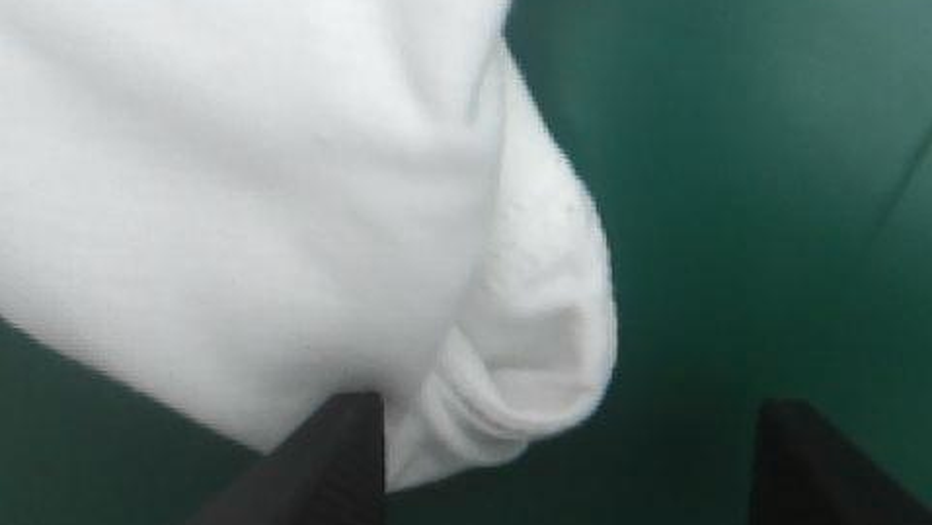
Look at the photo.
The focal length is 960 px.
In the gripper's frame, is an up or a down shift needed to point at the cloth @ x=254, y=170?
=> Up
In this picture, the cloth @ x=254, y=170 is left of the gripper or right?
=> Left
